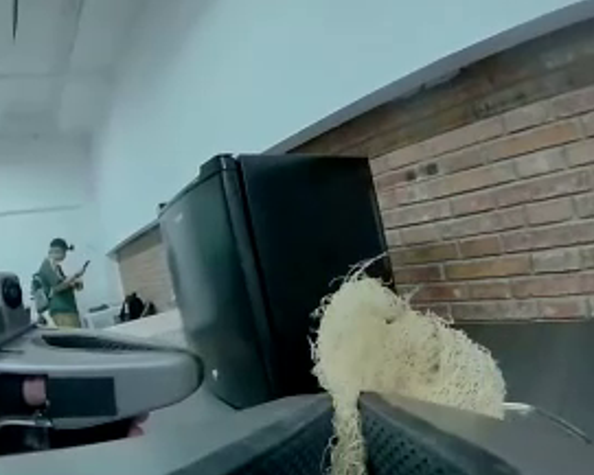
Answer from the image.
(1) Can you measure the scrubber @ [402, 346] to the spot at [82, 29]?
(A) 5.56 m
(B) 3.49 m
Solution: B
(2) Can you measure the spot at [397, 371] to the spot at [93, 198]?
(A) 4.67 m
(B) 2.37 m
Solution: A
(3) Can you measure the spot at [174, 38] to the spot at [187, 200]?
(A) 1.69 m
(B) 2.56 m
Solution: A
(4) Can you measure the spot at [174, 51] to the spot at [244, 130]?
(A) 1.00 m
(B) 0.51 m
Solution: A
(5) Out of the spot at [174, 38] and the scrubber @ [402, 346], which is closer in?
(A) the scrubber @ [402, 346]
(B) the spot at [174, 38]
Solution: A
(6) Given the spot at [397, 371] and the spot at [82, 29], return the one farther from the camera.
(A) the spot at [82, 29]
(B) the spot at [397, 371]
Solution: A
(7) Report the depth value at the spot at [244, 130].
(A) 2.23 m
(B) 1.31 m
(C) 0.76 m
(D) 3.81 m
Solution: B
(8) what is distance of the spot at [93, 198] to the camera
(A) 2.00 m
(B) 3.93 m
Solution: B
